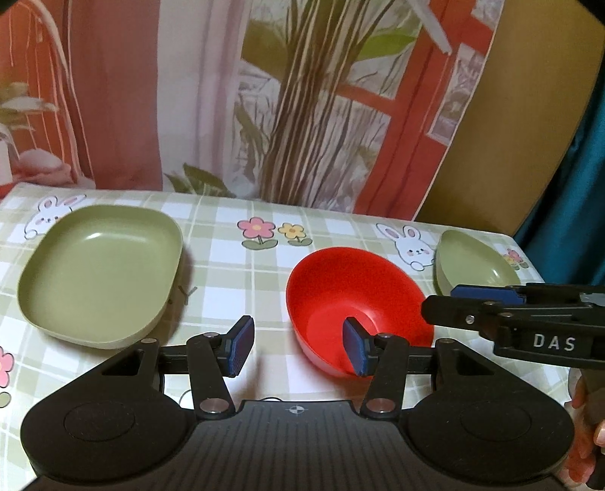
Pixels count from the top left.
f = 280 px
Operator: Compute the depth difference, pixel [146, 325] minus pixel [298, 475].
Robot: In this image, pixel [146, 325] is behind pixel [298, 475] by roughly 12.5 cm.
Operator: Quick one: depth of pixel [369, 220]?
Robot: The distance from the camera to pixel [369, 220] is 37.8 cm.
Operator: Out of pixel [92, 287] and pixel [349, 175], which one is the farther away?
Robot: Checking pixel [92, 287] against pixel [349, 175], the farther from the camera turns out to be pixel [349, 175].
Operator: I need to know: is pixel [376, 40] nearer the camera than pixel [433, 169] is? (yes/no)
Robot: Yes
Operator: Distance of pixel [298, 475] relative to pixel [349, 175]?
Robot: Between pixel [349, 175] and pixel [298, 475], the distance is 37.5 cm.
